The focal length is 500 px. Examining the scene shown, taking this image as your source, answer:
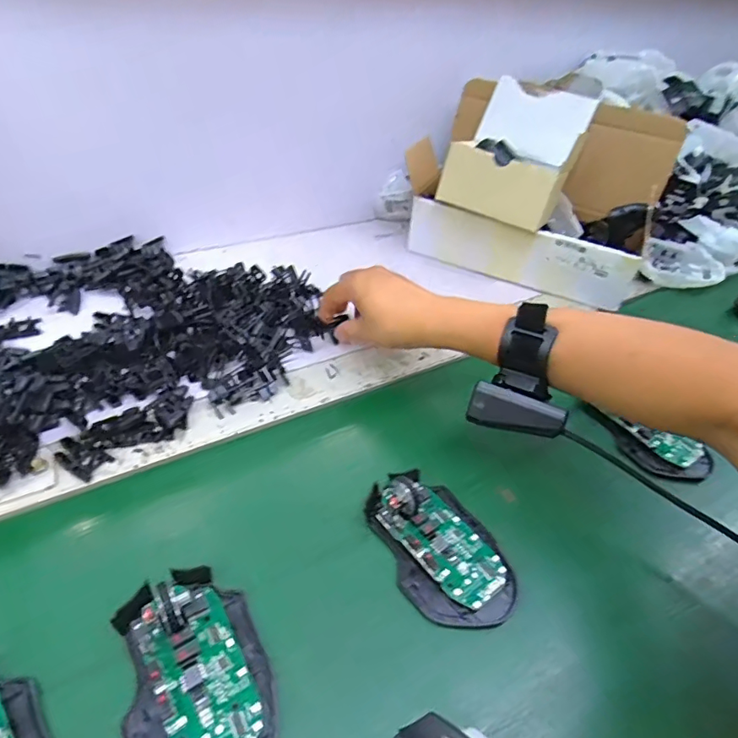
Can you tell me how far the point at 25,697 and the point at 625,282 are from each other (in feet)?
2.06

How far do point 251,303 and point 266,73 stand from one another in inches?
15.91

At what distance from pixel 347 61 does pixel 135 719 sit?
0.73m

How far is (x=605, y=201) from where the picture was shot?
64.0 cm

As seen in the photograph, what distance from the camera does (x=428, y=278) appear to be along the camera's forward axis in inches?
24.46

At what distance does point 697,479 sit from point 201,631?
15.37 inches

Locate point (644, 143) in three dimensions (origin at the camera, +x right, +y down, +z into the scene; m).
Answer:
(0.315, -0.257, 0.571)

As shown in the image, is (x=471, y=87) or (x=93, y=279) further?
(x=471, y=87)

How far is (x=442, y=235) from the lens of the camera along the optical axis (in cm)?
62.2

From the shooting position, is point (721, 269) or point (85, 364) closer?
point (85, 364)

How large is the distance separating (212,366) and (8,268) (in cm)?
25.2

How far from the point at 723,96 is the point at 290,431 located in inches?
35.03

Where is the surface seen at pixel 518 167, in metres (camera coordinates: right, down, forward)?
(0.159, -0.213, 0.529)

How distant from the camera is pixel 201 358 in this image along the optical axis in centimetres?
44.4

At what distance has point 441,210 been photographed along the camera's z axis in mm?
601

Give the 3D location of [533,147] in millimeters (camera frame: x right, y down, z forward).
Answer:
(210, -283, 638)

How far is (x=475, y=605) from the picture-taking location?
31.0cm

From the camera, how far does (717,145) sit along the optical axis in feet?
2.61

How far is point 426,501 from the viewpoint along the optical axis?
14.15 inches

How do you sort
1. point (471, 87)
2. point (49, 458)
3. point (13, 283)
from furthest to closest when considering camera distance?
point (471, 87) → point (13, 283) → point (49, 458)

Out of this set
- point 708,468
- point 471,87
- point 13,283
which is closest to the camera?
point 708,468

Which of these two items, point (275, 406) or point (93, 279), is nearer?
point (275, 406)

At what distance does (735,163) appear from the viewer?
78.0cm
